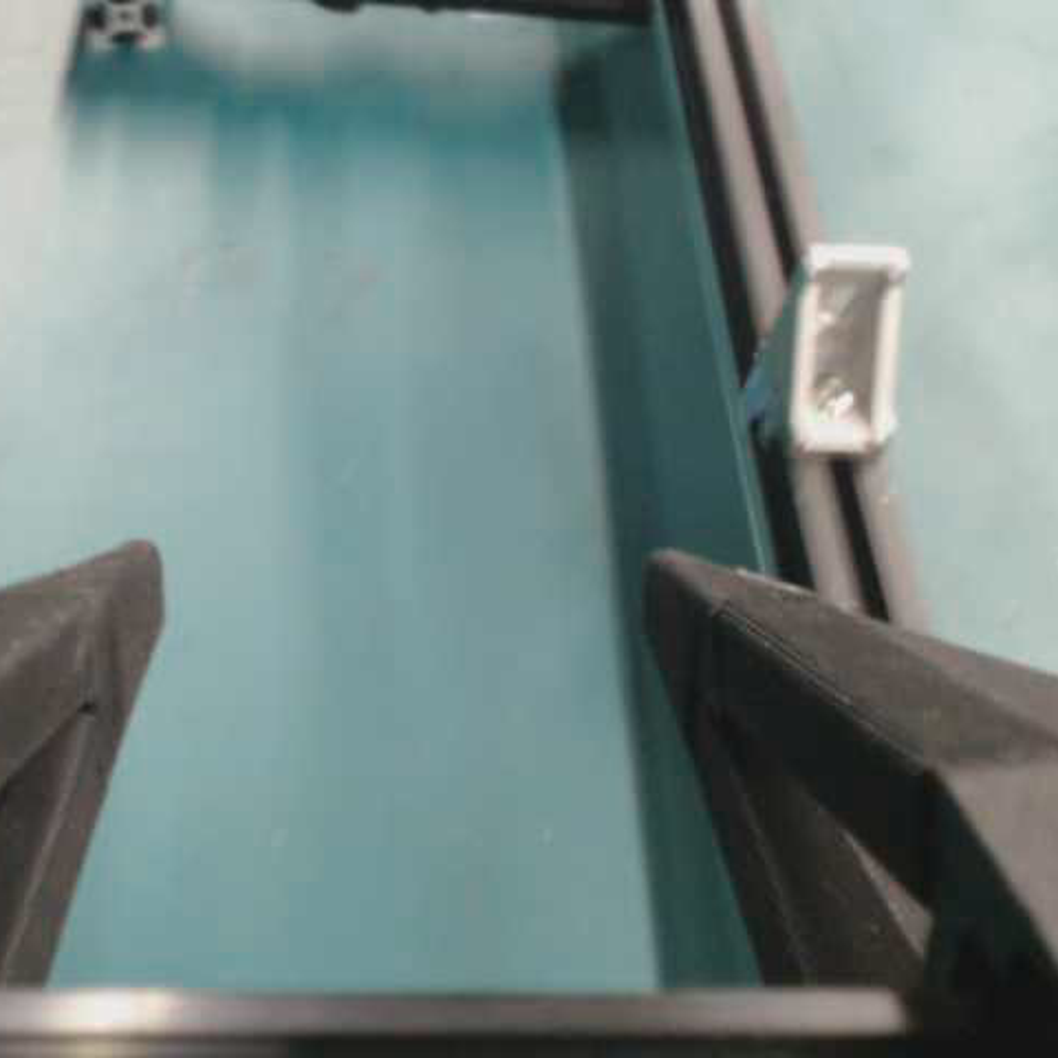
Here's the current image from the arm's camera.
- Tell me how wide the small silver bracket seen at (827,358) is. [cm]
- 2.6 centimeters.
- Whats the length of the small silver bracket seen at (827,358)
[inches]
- 1.6 inches.
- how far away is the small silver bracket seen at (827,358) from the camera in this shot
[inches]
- 10.9 inches.
